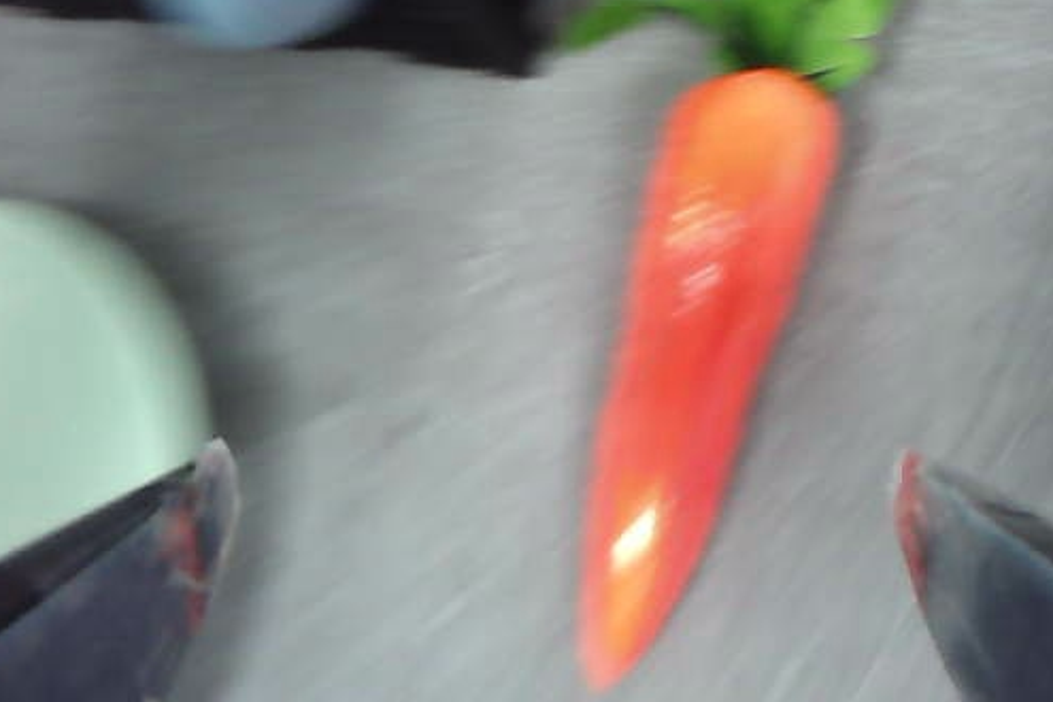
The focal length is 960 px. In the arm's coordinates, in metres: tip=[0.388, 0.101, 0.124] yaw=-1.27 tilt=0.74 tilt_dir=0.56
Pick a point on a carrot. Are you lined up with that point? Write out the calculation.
Carrot: pixel (745, 166)
Spot straight below the gripper: (651, 536)
Offset right in the picture ≈ 0.026 m
Offset up in the picture ≈ 0.079 m
Picture right, in the arm's axes = (cos(yaw), sin(yaw)) = (cos(-1.27), sin(-1.27)) = (0.296, -0.955)
Picture up, in the arm's axes = (-sin(yaw), cos(yaw)) = (0.955, 0.296)
Move = offset right × picture right + offset up × picture up = 0.026 × (0.296, -0.955) + 0.079 × (0.955, 0.296) = (0.083, -0.001) m
Goal = tip + move = (0.388, 0.101) + (0.083, -0.001) = (0.471, 0.100) m
Distance to move = √(0.083² + (-0.001)²) = 0.083 m
Lined up (within 0.02 m)? 0.083 ≥ 0.02, so no
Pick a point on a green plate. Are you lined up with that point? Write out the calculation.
Green plate: pixel (39, 381)
Spot straight below the gripper: (651, 536)
Offset right in the picture ≈ -0.186 m
Offset up in the picture ≈ 0.049 m
Picture right, in the arm's axes = (cos(yaw), sin(yaw)) = (cos(-1.27), sin(-1.27)) = (0.296, -0.955)
Picture up, in the arm's axes = (-sin(yaw), cos(yaw)) = (0.955, 0.296)
Move = offset right × picture right + offset up × picture up = -0.186 × (0.296, -0.955) + 0.049 × (0.955, 0.296) = (-0.008, 0.192) m
Goal = tip + move = (0.388, 0.101) + (-0.008, 0.192) = (0.380, 0.293) m
Distance to move = √((-0.008)² + 0.192²) = 0.192 m
Lined up (within 0.02 m)? 0.192 ≥ 0.02, so no
